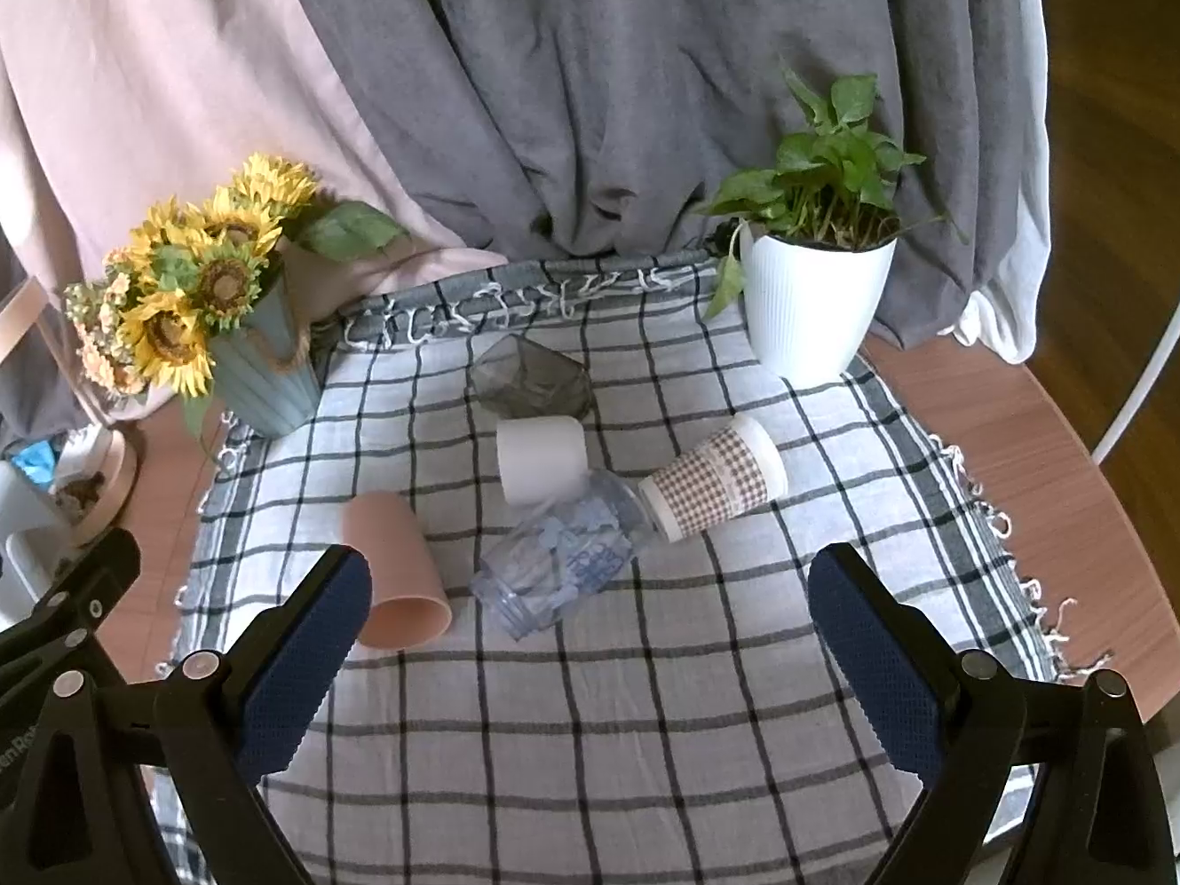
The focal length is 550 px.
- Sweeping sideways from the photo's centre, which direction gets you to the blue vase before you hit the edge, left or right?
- left
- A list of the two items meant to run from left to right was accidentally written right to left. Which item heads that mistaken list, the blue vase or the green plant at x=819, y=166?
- the green plant
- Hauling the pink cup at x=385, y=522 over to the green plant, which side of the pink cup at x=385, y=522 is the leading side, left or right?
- right
